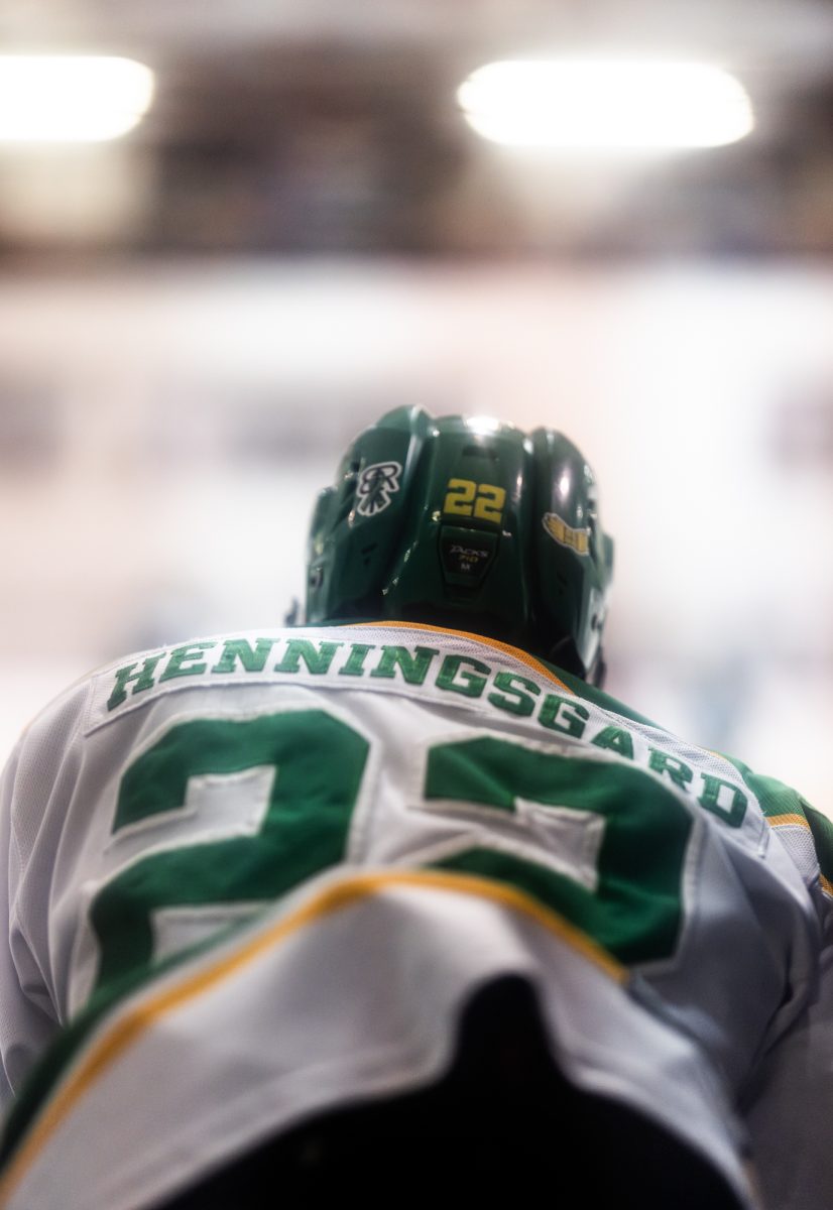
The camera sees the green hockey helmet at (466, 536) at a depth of 1351 mm.
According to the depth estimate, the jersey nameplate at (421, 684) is 1154 mm from the camera.
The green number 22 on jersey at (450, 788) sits 1053 mm from the camera.
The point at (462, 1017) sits 844 mm from the camera.
